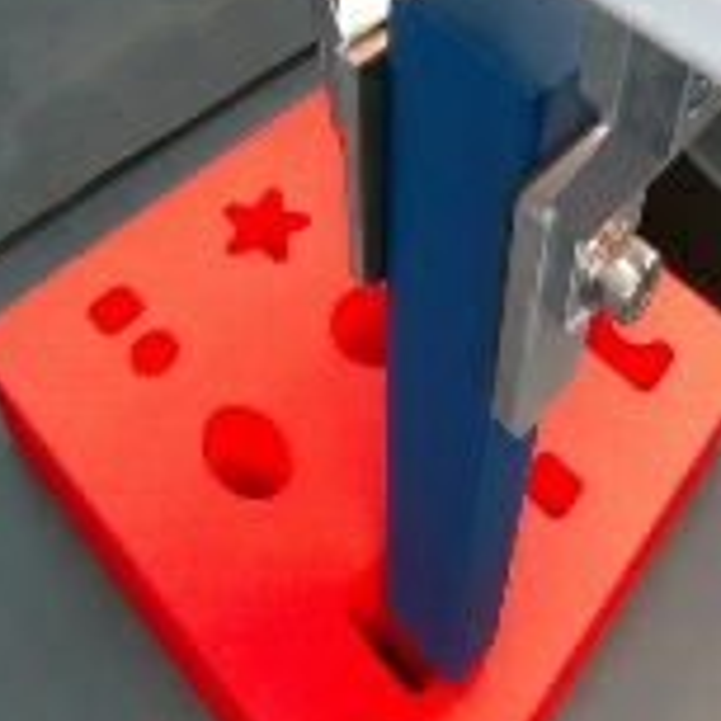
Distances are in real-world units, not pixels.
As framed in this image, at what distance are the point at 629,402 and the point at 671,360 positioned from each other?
3.0 cm

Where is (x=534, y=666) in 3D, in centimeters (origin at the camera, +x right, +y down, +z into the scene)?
(5.6, 7.4, 22.9)

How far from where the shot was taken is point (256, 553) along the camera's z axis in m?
0.249

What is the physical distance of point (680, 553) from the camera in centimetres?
30.9

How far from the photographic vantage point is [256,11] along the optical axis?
47.3 cm

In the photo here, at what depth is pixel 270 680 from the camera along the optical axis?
8.90 inches

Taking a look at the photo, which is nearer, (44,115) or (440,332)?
(440,332)

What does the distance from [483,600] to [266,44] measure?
1.166ft

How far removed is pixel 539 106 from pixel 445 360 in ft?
0.167

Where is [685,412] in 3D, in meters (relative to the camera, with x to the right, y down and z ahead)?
(0.129, 0.015, 0.285)

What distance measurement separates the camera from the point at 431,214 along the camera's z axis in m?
0.140

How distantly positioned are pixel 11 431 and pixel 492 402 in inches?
9.90

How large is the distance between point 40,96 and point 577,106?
357 mm

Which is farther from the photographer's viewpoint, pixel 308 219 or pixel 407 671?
pixel 308 219

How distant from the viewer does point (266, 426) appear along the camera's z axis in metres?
0.282

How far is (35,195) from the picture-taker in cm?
40.2

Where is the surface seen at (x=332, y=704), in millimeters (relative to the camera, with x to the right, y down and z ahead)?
(-9, 80, 222)

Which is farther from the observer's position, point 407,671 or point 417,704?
point 407,671

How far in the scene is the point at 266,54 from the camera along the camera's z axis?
47.5 centimetres

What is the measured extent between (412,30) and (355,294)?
0.640ft

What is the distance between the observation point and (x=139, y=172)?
1.418ft

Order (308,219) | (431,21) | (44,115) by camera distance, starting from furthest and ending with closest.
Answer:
(44,115)
(308,219)
(431,21)

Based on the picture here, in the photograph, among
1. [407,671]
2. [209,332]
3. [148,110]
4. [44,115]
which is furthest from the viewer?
[148,110]
